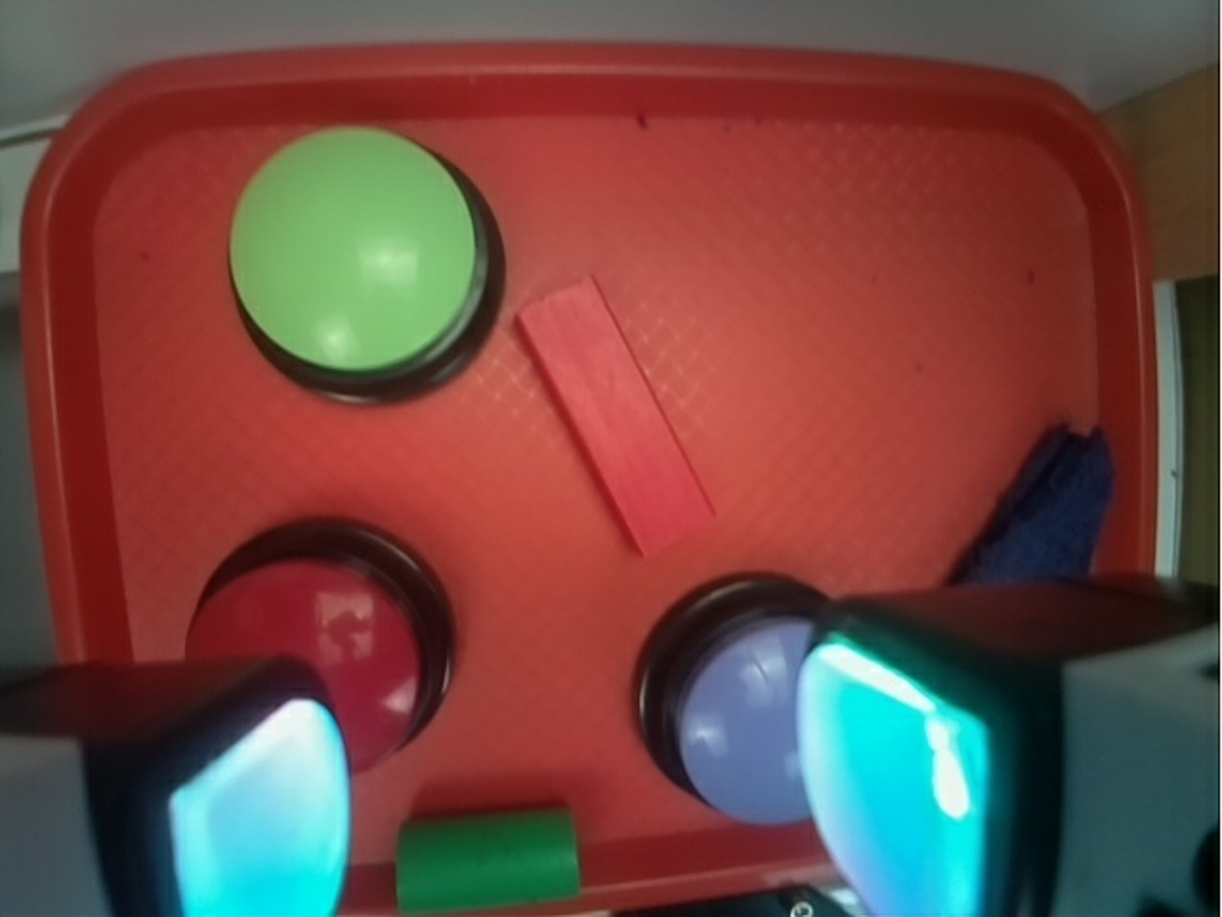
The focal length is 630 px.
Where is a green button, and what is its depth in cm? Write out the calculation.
Location: (358, 251)
Endpoints: (237, 288), (471, 210)
Size in pixels = √((471 - 237)² + (288 - 210)²) = 247 px
Physical size ≈ 6.9 cm
Depth = focal length × physical size / size in pixels = 630 × 6.9 / 247 = 17.6 cm
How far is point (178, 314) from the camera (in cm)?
20.1
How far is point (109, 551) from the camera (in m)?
0.201
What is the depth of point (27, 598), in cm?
20.7
